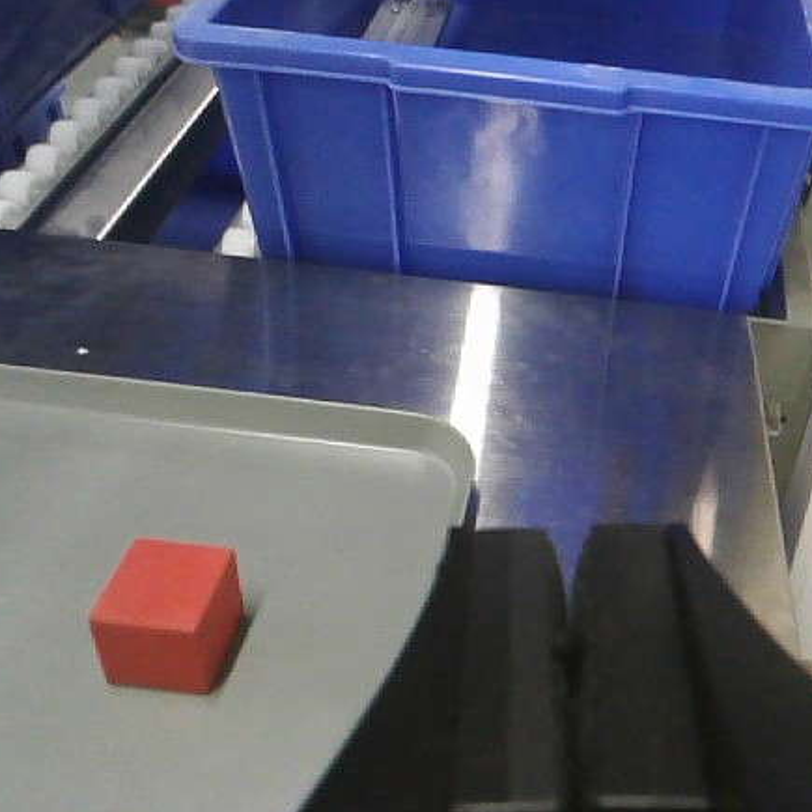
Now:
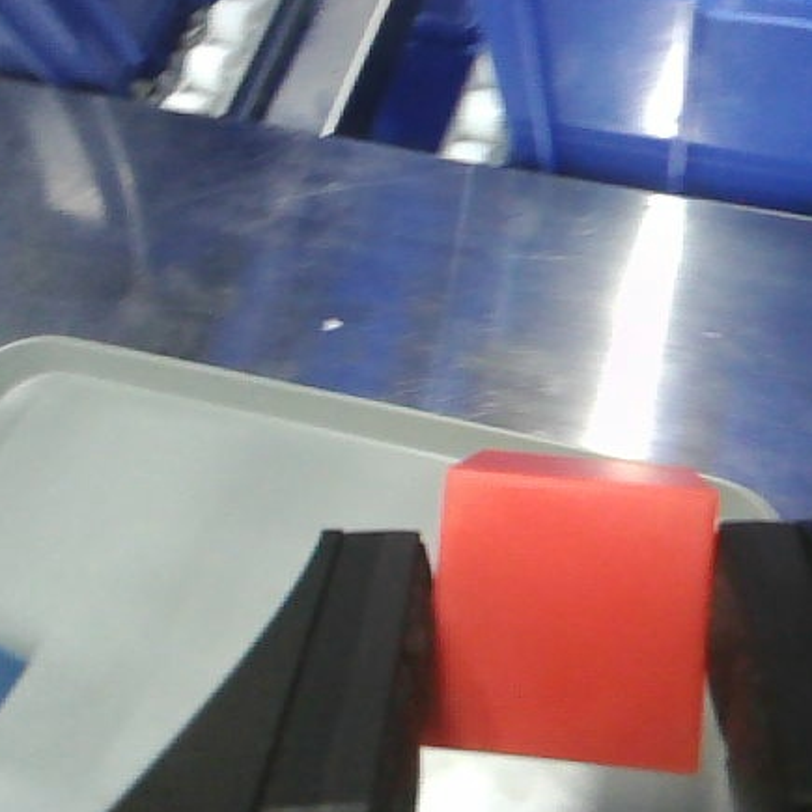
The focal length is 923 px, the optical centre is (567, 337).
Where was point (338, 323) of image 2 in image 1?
[87, 350]
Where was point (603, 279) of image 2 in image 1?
[331, 321]
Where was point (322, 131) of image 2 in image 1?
[93, 238]
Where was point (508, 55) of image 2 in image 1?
[250, 144]
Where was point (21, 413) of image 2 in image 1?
out of view
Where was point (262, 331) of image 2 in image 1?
[12, 356]
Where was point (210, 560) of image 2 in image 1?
out of view
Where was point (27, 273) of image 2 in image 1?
out of view
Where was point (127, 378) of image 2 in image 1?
out of view
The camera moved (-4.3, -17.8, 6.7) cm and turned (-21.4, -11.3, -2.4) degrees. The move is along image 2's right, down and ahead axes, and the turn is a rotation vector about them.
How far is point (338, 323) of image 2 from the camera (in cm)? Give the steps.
In image 1: (87, 350)
Lens distortion: small
Without the rotation = (87, 350) rotated by (21.4, 11.3, 2.4) degrees = (284, -14)
Shift in y = -14 - 323 = -337 px
Pixels from centre = -14 - 337 = -351 px
Depth = (focal length * move down - pixels from centre * move ahead) / shift = (923 * (-17.8) - (-351) * 6.7) / (-337) = (-16429.4 - (-2351.7)) / (-337) = -14077.7 / (-337) = 41.8 cm
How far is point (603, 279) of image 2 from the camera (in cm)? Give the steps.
In image 1: (331, 321)
Lens distortion: small
Without the rotation = (331, 321) rotated by (21.4, 11.3, 2.4) degrees = (517, -45)
Shift in y = -45 - 279 = -324 px
Pixels from centre = -45 - 337 = -382 px
Depth = (focal length * move down - pixels from centre * move ahead) / shift = (923 * (-17.8) - (-382) * 6.7) / (-324) = (-16429.4 - (-2559.4)) / (-324) = -13870 / (-324) = 42.8 cm
